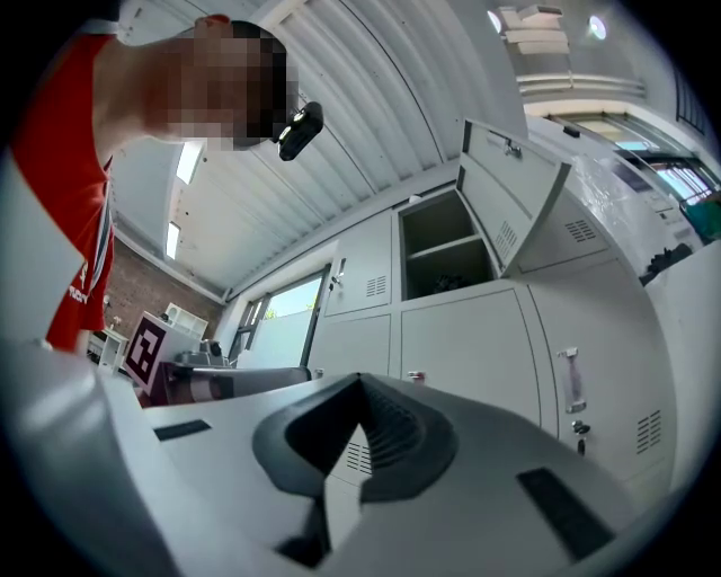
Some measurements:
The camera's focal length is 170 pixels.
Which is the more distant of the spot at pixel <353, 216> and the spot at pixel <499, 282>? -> the spot at pixel <353, 216>
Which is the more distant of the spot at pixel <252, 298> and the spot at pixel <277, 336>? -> the spot at pixel <252, 298>
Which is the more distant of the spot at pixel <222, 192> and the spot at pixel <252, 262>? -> the spot at pixel <252, 262>
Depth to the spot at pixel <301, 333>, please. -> roughly 1.93 metres
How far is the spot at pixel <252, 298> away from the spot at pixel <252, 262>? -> roughly 0.93 metres
